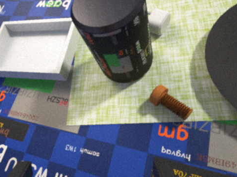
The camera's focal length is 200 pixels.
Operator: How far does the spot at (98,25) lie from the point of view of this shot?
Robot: ~17.3 cm.
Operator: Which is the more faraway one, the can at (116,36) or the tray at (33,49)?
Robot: The tray.
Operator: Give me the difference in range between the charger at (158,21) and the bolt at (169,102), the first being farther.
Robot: ~4.3 cm.
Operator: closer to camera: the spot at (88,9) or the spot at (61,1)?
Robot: The spot at (88,9).
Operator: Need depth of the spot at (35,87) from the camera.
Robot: ~30.1 cm.
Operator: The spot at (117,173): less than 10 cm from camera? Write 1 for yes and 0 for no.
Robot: 0
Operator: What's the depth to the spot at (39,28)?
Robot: ~34.1 cm.
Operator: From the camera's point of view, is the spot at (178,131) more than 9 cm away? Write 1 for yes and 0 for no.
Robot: 1
